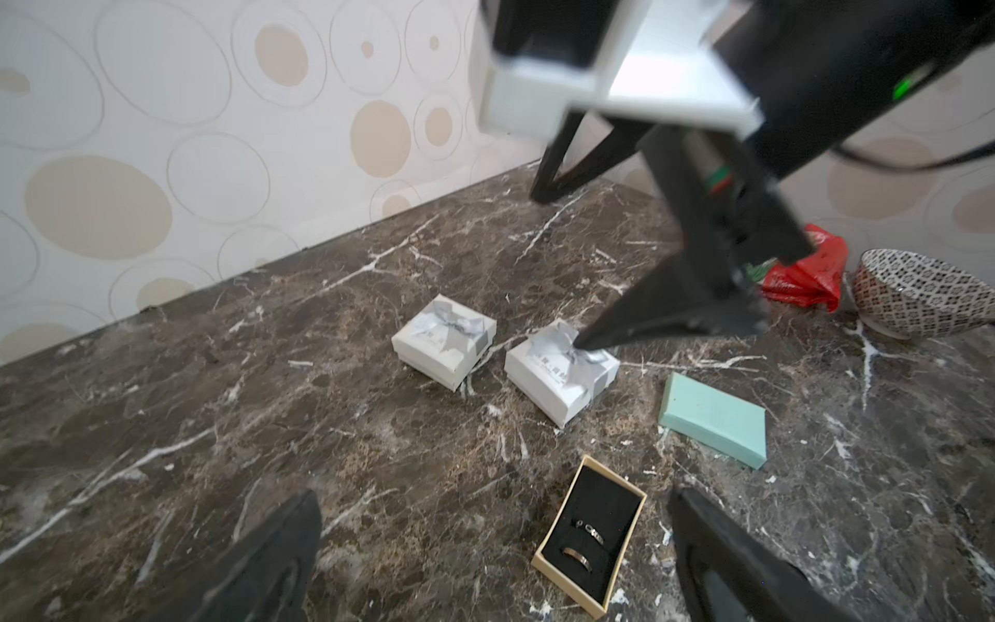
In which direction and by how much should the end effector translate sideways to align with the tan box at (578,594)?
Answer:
For the tan box at (578,594): 5.2cm to the right.
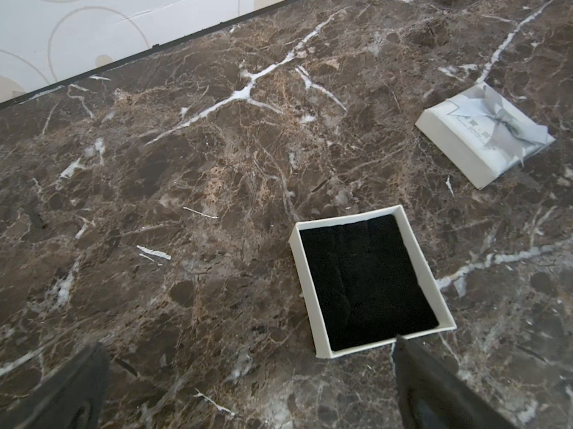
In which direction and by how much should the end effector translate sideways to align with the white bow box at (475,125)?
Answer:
For the white bow box at (475,125): 18.6cm to the right.
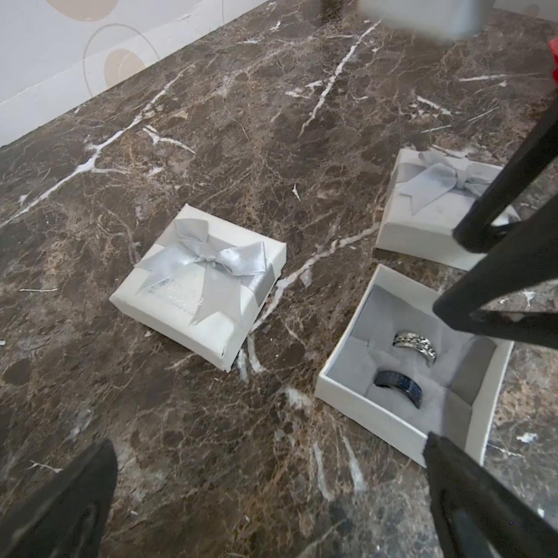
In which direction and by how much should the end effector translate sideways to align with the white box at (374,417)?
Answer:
For the white box at (374,417): 4.9cm to the right.
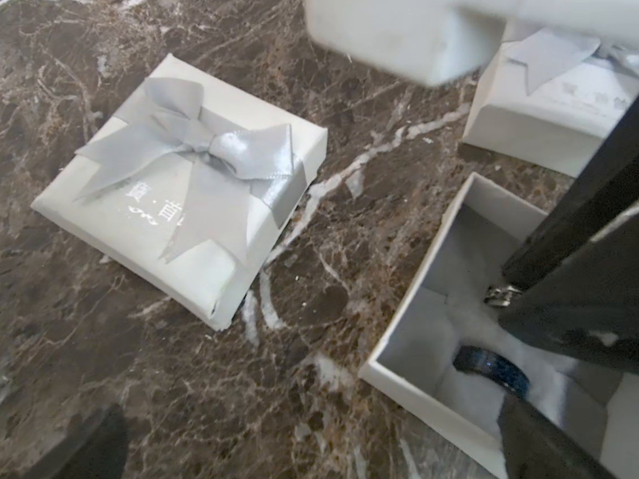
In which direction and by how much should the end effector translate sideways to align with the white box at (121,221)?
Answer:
For the white box at (121,221): 6.1cm to the left.
